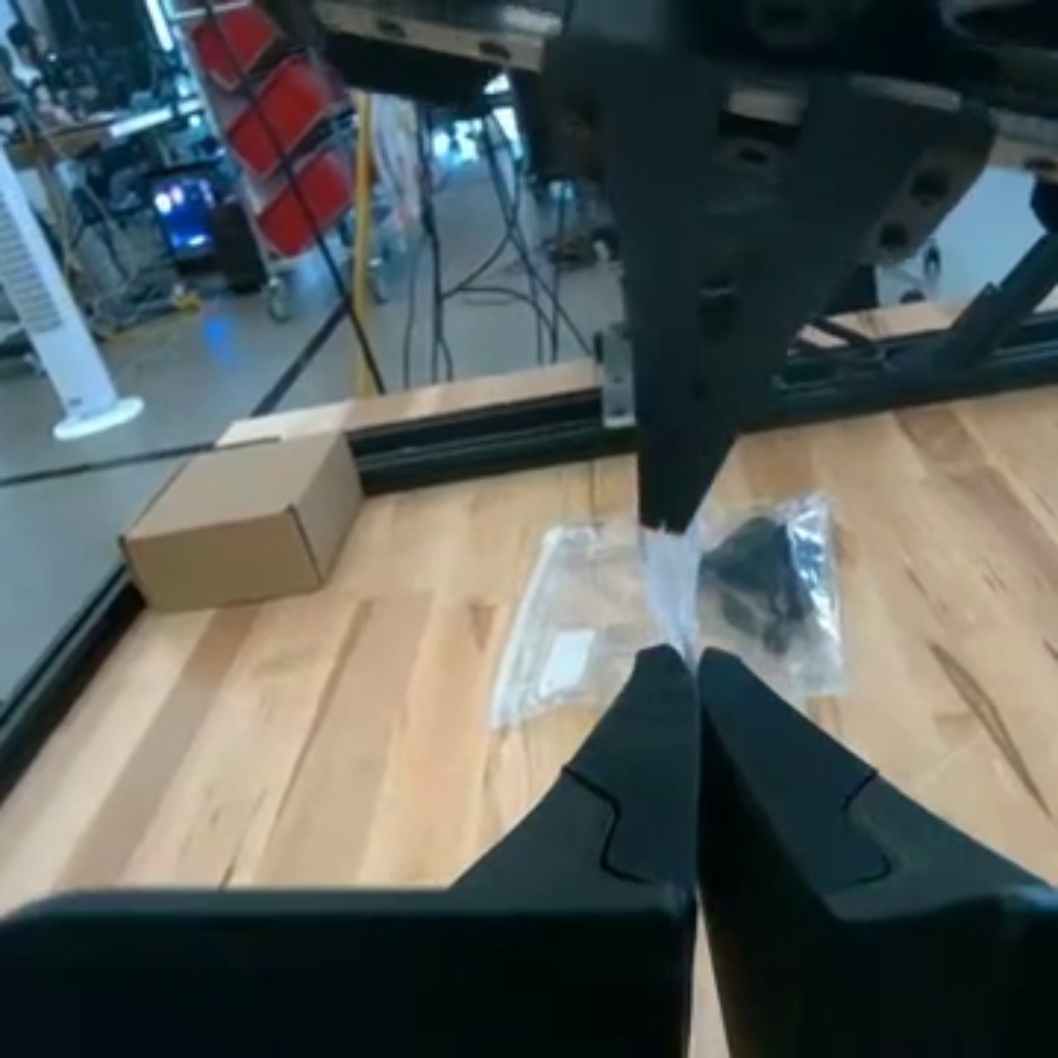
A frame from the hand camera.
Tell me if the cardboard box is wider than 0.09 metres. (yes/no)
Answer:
yes
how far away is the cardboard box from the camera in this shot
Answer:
0.518 metres
